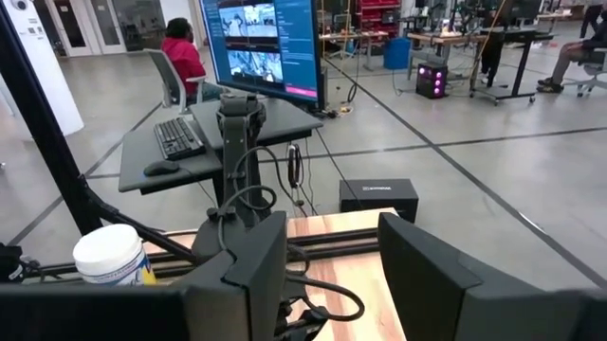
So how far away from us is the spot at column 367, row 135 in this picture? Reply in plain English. Roughly 3.69m.
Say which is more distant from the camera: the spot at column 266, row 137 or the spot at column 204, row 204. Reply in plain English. It would be the spot at column 204, row 204.
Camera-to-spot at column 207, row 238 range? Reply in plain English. Roughly 0.36m.
